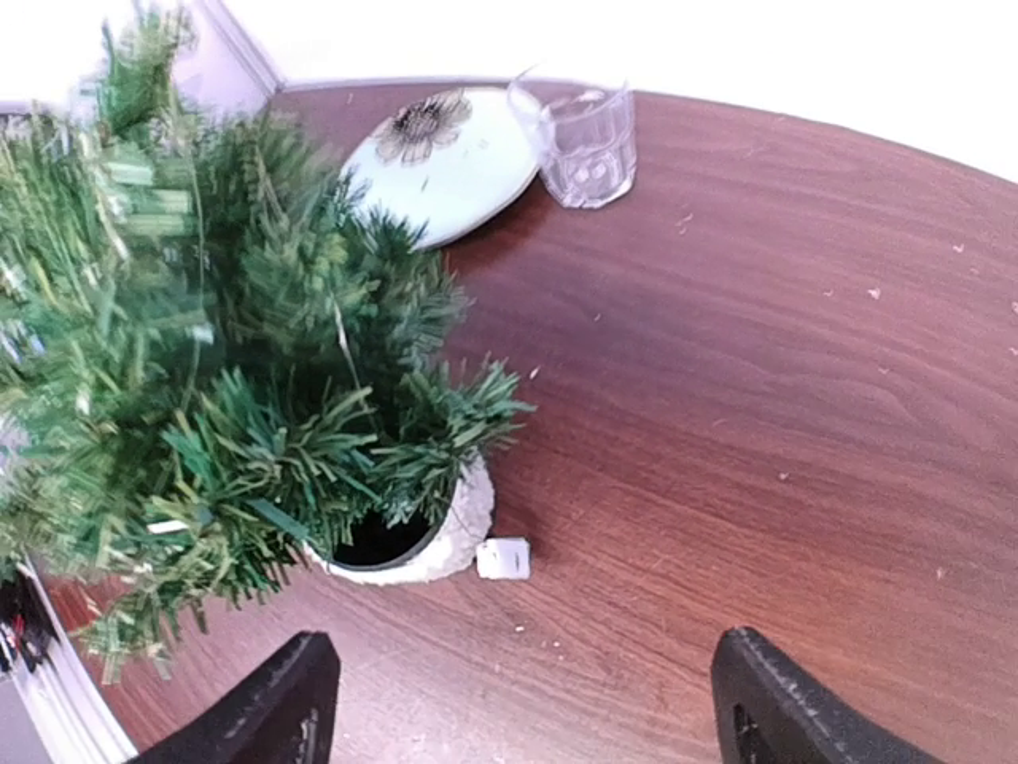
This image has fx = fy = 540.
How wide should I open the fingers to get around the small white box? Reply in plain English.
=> To fit around the small white box, the fingers should spread 0.026 m.
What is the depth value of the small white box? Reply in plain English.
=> Seen from the camera, the small white box lies at a depth of 0.260 m.
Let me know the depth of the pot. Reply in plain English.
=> The pot has a depth from the camera of 0.238 m.
